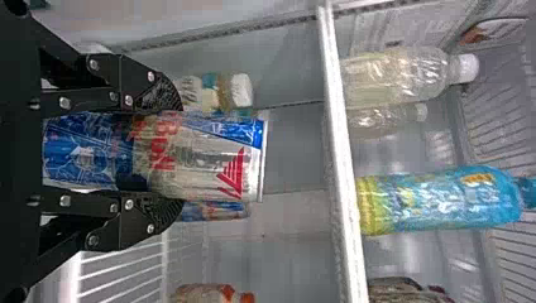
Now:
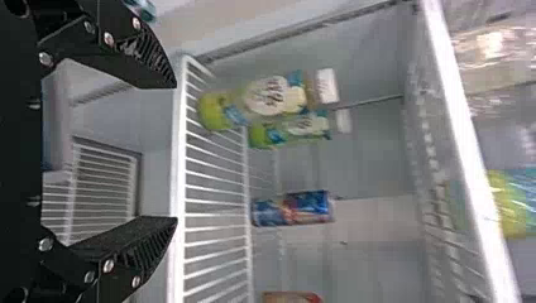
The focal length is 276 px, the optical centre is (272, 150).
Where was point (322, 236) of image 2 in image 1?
[244, 229]
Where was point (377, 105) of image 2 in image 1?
[299, 107]
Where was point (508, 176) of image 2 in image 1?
[379, 182]
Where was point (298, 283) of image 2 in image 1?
[219, 274]
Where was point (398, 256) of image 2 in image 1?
[309, 247]
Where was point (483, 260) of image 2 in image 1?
[346, 254]
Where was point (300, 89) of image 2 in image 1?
[213, 91]
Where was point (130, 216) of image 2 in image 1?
hidden
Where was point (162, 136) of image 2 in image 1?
hidden
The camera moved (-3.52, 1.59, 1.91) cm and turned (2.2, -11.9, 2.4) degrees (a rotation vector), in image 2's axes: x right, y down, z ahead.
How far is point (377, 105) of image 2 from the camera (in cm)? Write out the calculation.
Same point in image 1: (299, 107)
Lens distortion: small
Corrected for the turn = (299, 107) rotated by (-2.2, 11.9, -2.4) degrees = (357, 114)
Parallax in x = 357 - 377 = -20 px
Pixels from centre = 357 - 272 = 85 px
Depth = (focal length × move right - pixels from centre × move ahead) / parallax = (276 × (-3.52) - 85 × 1.91) / (-20) = (-971.52 - 162.35) / (-20) = -1133.87 / (-20) = 56.7 cm
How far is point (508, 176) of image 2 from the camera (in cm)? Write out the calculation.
Same point in image 1: (379, 182)
Lens distortion: small
Corrected for the turn = (379, 182) rotated by (-2.2, 11.9, -2.4) degrees = (454, 191)
Parallax in x = 454 - 508 = -54 px
Pixels from centre = 454 - 272 = 182 px
Depth = (focal length × move right - pixels from centre × move ahead) / parallax = (276 × (-3.52) - 182 × 1.91) / (-54) = (-971.52 - 347.62) / (-54) = -1319.14 / (-54) = 24.4 cm
